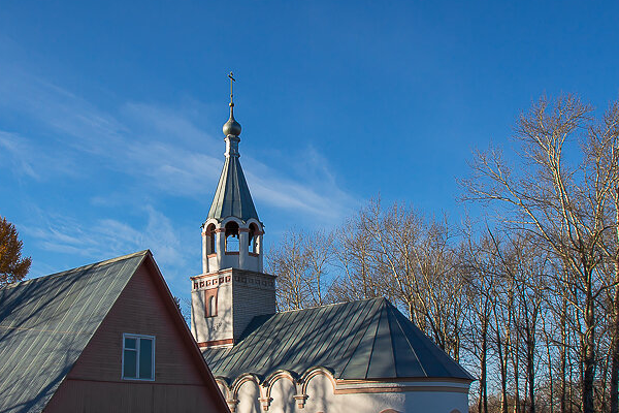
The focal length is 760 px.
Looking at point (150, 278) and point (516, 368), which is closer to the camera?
point (150, 278)

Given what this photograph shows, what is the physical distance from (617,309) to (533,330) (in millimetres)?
10461

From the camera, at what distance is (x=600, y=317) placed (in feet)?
96.6

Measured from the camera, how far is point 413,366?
88.7ft

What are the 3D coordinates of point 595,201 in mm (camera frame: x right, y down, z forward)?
(10656, -151, 28370)

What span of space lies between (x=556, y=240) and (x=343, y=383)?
9.77m

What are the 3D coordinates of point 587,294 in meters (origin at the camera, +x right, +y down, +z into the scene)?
(10.12, 3.23, 27.56)

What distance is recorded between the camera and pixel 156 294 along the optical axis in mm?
21154

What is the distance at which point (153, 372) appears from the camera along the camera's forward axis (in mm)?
20436

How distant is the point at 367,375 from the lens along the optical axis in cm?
2699

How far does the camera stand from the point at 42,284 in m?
24.5

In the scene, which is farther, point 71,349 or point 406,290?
point 406,290

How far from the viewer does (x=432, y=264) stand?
127ft

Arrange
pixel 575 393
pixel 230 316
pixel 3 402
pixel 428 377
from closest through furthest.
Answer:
pixel 3 402 → pixel 428 377 → pixel 230 316 → pixel 575 393

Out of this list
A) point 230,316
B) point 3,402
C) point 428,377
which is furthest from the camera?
point 230,316

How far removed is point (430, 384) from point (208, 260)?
564 inches

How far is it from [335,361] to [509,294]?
13.2m

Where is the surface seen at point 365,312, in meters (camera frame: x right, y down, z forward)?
(2.26, 4.26, 30.26)

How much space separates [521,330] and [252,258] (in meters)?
14.2

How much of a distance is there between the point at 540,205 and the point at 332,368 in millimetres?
9953

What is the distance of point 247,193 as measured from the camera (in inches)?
1460

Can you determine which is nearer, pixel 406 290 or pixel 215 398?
pixel 215 398

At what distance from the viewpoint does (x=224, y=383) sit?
31445 mm
